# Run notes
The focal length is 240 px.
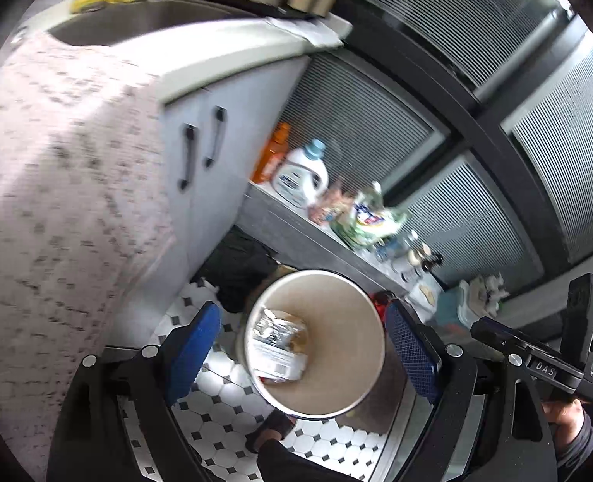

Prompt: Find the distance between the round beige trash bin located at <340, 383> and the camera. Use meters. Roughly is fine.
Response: Roughly 0.38 m from the viewpoint.

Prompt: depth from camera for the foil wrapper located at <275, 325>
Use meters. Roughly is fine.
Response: 0.52 m or so.

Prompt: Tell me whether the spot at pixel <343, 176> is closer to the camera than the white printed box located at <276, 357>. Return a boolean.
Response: false

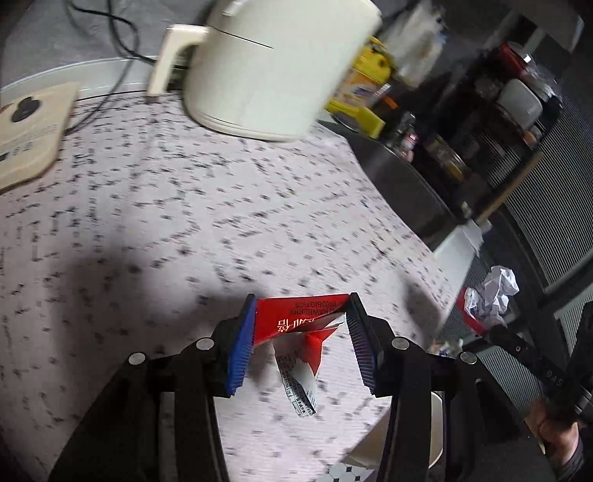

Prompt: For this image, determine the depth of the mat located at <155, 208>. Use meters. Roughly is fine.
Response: It's roughly 0.18 m from the lens.

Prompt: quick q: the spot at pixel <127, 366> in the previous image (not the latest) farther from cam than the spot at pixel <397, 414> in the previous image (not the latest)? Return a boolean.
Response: false

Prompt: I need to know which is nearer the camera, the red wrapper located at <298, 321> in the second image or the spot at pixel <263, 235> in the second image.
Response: the red wrapper located at <298, 321> in the second image

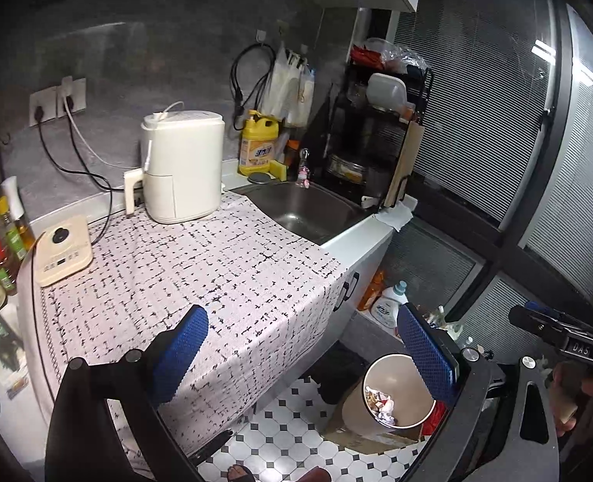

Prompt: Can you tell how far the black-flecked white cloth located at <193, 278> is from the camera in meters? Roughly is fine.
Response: I'd say 0.42 m.

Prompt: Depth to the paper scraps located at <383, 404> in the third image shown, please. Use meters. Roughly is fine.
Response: Around 0.64 m.

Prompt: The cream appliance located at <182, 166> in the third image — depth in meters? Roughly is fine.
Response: The depth is 0.46 m.

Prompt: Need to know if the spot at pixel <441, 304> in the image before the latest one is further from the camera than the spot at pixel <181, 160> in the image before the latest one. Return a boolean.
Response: true

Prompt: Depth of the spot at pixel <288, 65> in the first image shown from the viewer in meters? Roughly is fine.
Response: That's 0.36 m.

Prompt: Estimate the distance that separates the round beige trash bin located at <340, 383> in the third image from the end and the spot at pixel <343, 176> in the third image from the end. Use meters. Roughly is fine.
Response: Somewhere around 0.65 m.

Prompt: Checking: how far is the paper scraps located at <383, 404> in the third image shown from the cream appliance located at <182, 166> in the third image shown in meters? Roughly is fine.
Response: My estimate is 0.92 m.

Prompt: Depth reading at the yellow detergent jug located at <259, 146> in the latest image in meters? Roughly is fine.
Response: That's 0.81 m.

